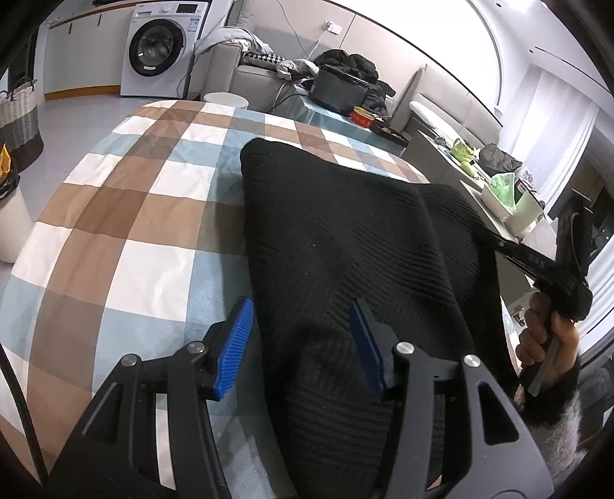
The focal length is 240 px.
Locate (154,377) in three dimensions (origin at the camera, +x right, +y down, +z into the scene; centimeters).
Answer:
(-5.1, 4.7, 6.0)

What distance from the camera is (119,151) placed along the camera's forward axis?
24.9 cm

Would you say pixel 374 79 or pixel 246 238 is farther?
pixel 374 79

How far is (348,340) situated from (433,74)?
11.275 feet

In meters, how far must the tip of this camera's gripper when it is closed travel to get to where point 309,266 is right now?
0.052

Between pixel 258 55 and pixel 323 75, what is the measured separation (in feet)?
2.826

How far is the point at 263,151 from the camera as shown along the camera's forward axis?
0.814ft

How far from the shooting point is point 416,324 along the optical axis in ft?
0.604

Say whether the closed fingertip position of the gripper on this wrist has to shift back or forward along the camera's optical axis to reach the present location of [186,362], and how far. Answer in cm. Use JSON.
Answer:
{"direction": "back", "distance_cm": 6.5}

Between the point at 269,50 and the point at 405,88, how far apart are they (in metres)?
1.935

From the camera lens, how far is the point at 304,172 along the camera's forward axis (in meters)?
0.251

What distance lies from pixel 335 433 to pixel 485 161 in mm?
3177

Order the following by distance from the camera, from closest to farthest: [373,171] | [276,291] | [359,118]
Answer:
[276,291] < [373,171] < [359,118]

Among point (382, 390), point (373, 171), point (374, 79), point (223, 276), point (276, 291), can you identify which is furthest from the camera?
point (374, 79)

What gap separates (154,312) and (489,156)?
3246 millimetres

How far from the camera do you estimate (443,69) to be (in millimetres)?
2056

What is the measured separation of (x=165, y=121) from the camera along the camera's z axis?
0.340 meters

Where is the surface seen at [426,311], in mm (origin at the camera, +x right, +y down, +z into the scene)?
(117, 65, 192)

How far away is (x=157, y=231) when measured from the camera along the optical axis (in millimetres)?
200

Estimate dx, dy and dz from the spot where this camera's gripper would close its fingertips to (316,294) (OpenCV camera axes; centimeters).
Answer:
(1.2, 0.3, 3.7)

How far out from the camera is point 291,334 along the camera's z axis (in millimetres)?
144

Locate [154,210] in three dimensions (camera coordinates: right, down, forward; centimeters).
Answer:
(-15.4, -3.4, 21.4)

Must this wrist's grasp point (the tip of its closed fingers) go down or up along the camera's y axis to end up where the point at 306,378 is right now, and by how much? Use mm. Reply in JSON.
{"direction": "down", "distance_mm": 47}

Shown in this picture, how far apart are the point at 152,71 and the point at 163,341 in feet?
7.487

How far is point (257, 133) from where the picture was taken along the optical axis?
16.09 inches

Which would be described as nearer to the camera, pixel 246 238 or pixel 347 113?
pixel 246 238

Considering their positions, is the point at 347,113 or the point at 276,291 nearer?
the point at 276,291
